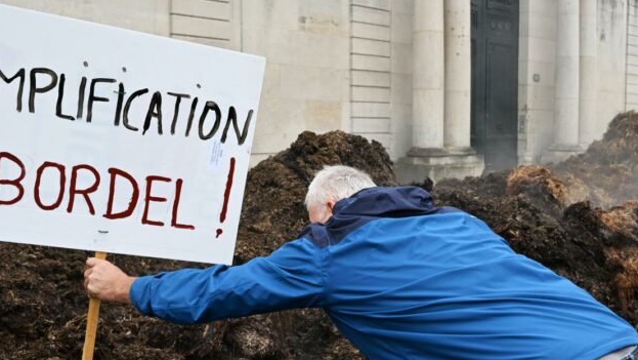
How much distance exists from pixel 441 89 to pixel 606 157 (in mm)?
3963

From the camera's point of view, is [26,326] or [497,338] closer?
[497,338]

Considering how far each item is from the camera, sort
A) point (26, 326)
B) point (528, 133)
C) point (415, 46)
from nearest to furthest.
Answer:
point (26, 326)
point (415, 46)
point (528, 133)

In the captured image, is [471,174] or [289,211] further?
[471,174]

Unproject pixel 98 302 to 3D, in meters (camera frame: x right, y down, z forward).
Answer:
(-0.80, 0.45, 2.72)

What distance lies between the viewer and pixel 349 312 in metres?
2.17

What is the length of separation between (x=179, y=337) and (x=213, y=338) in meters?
0.21

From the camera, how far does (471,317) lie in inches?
79.9

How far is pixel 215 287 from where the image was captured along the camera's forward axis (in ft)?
7.19

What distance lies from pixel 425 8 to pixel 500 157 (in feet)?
17.0

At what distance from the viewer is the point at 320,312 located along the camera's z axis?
4.55 metres

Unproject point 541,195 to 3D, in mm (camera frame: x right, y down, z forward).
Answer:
(2478, 169, 7886)

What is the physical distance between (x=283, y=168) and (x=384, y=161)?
4.11 feet

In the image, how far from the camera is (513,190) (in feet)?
27.7

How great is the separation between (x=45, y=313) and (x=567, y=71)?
53.0 ft

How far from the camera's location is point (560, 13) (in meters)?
17.4

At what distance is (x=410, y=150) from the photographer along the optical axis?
13.6 m

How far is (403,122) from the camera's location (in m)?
13.7

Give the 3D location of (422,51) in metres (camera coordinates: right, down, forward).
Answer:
(1.89, -2.34, 13.17)

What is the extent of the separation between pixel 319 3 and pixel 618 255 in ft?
25.7

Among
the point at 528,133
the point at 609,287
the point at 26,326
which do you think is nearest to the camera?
the point at 26,326

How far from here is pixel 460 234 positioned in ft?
7.30

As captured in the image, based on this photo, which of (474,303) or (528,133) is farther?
(528,133)
